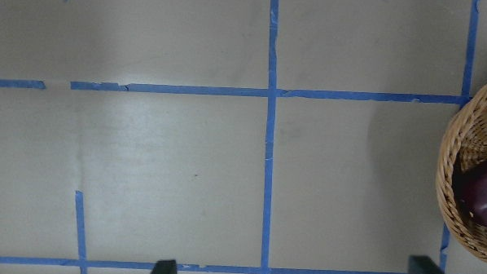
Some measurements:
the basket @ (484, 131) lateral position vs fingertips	right: 0.254 m
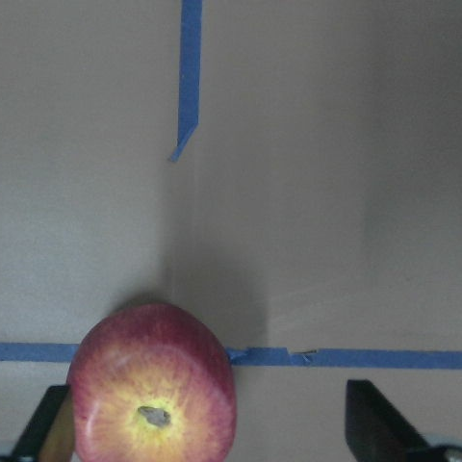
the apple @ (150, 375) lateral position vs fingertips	left: 0.020 m
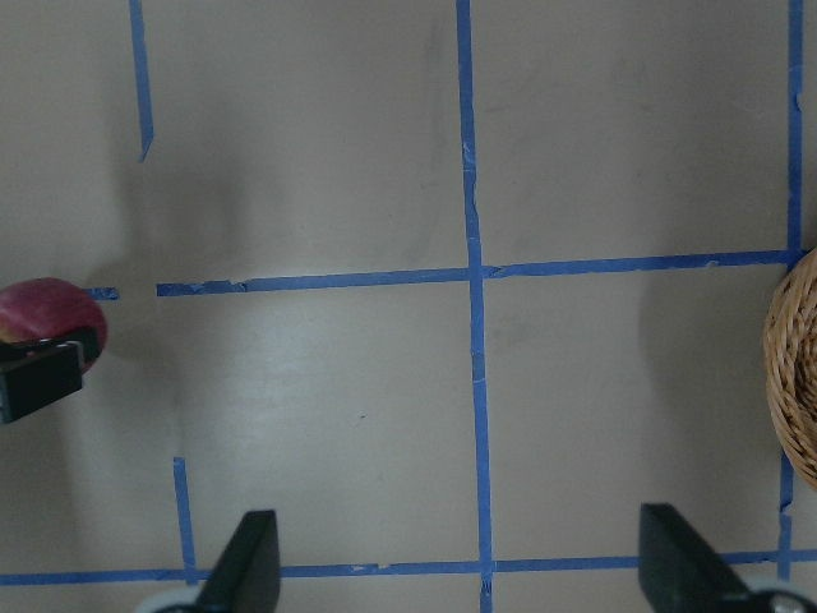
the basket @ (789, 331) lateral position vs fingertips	right: 0.226 m
